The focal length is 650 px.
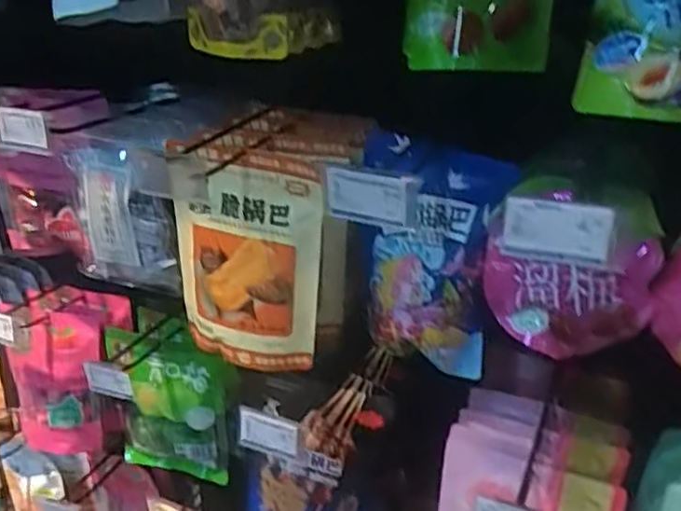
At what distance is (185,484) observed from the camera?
110.2cm

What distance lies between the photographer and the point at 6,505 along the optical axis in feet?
4.201

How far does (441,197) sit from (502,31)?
6.42 inches

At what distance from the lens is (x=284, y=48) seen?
60.6 centimetres

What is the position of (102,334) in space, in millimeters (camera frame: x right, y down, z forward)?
(-345, 114, 931)

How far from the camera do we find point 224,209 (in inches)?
29.02

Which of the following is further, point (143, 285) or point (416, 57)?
point (143, 285)

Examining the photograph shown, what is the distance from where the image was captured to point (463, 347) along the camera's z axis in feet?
2.313

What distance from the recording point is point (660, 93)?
1.519 ft

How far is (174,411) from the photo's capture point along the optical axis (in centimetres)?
90.7

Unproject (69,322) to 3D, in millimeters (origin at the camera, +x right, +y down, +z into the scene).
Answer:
(-400, 98, 945)

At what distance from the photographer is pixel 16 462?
3.759ft

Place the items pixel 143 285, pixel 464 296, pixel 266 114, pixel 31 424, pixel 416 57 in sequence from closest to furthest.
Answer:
pixel 416 57 → pixel 464 296 → pixel 266 114 → pixel 143 285 → pixel 31 424

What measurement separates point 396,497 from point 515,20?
2.355 ft

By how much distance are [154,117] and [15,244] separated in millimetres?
330

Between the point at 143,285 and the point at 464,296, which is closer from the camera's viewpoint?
the point at 464,296

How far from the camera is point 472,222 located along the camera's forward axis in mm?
646

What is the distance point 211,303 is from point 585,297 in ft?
1.395

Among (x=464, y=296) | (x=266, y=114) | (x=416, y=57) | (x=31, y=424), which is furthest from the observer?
(x=31, y=424)

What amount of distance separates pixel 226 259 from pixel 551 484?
1.378 ft

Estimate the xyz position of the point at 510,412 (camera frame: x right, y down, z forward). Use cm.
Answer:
(19.6, 18.2, 76.3)

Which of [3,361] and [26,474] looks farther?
[26,474]

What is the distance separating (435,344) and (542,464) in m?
0.161
